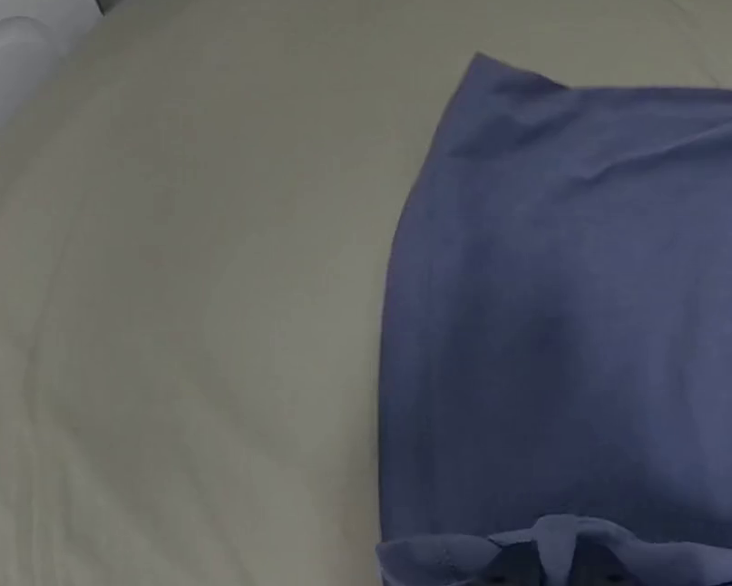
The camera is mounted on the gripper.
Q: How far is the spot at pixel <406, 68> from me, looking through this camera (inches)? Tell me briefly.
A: Close to 13 inches.
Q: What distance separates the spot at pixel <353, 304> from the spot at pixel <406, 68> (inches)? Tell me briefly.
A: Roughly 8 inches.
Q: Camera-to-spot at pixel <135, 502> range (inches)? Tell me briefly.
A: About 8 inches from the camera.
